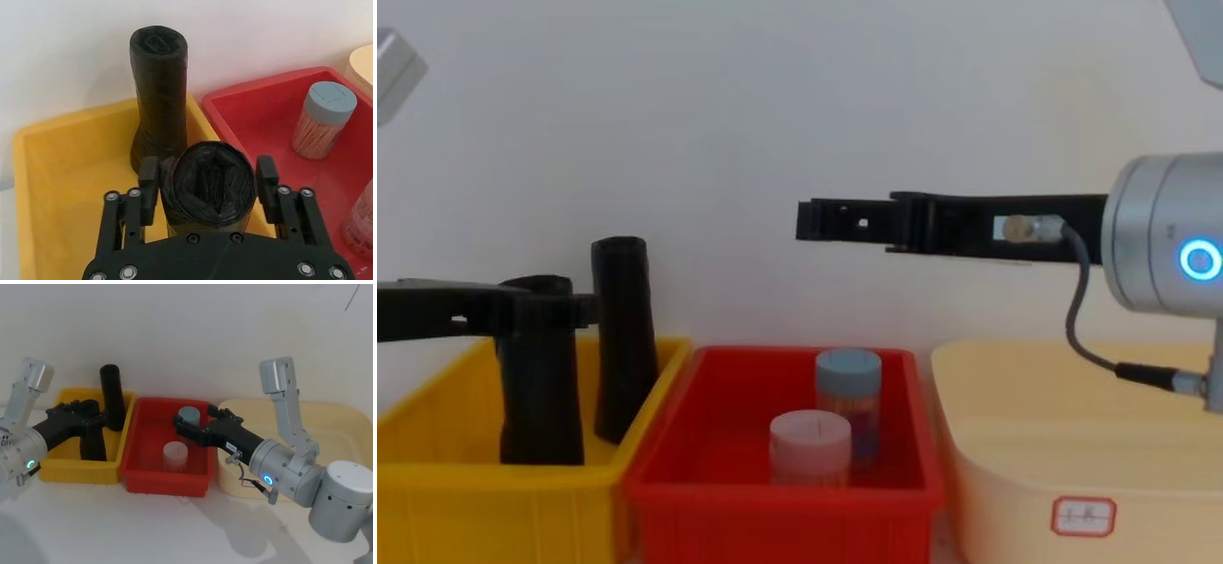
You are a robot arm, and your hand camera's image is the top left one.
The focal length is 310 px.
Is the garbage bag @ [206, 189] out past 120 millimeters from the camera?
Yep

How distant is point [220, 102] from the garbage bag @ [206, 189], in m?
~0.212 meters

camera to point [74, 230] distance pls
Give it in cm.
~30.3 centimeters

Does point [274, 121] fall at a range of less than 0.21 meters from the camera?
Nope

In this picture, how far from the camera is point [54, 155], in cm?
~32.9 centimeters

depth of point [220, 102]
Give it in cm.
~35.5 centimeters

